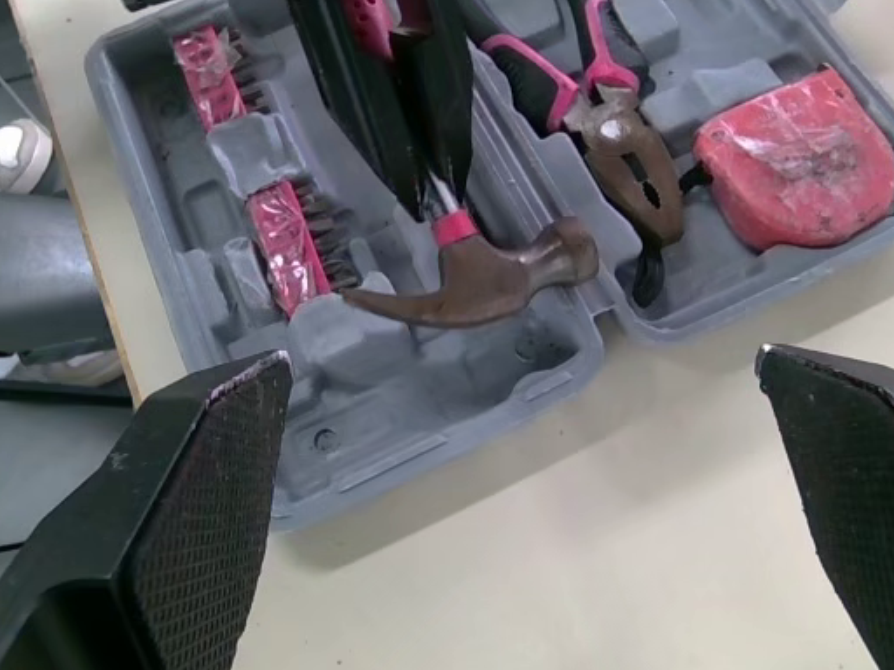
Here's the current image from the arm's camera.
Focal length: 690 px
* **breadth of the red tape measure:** 6cm
